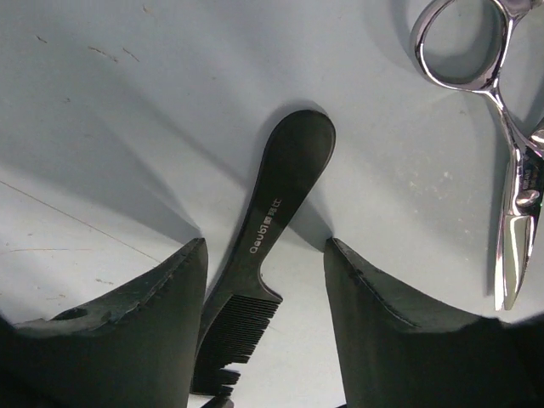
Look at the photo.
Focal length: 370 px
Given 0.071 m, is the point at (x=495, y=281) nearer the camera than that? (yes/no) no
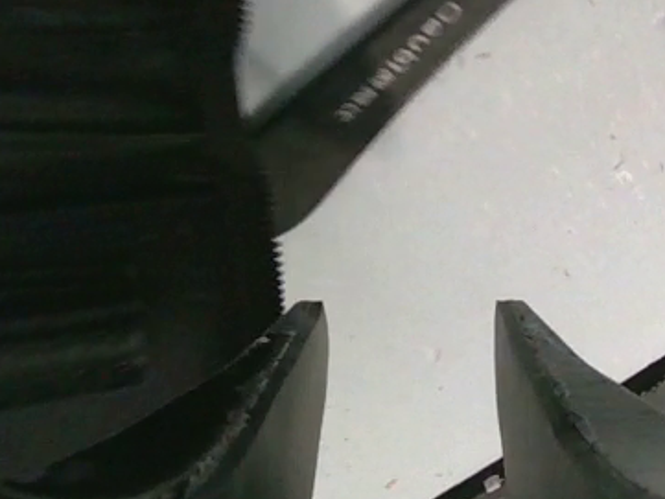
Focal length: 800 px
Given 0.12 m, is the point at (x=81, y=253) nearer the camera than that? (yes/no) no
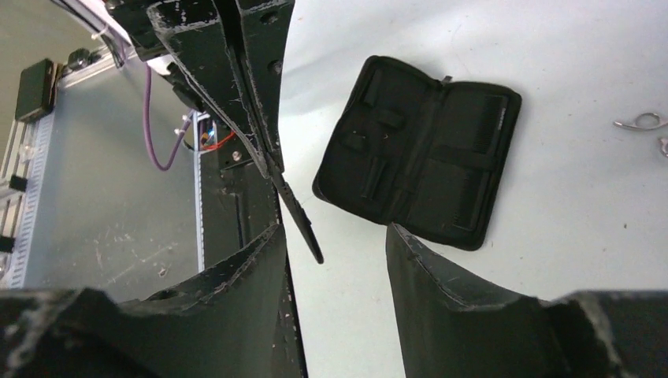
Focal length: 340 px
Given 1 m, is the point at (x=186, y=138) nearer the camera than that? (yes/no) yes
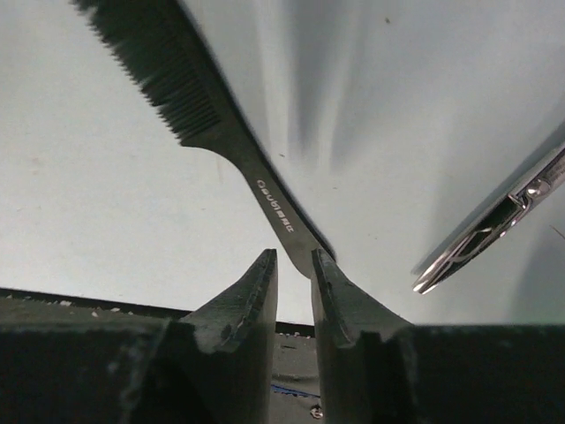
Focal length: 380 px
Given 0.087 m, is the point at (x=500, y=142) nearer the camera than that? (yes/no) no
